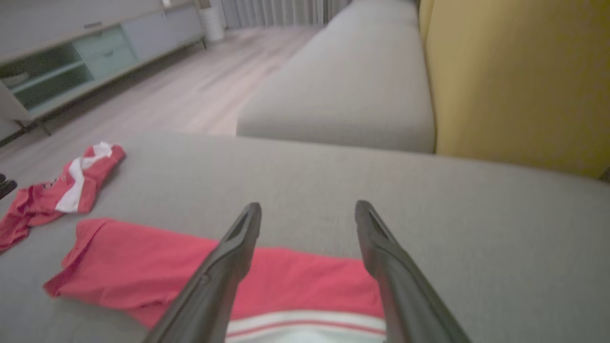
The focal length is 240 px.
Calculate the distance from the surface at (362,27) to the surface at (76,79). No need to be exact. 2219mm
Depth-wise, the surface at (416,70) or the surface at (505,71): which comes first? The surface at (505,71)
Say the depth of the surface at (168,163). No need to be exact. 483mm
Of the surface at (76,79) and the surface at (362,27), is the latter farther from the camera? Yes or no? No
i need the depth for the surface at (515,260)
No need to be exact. 261mm
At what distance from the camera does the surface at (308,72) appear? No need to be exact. 803mm
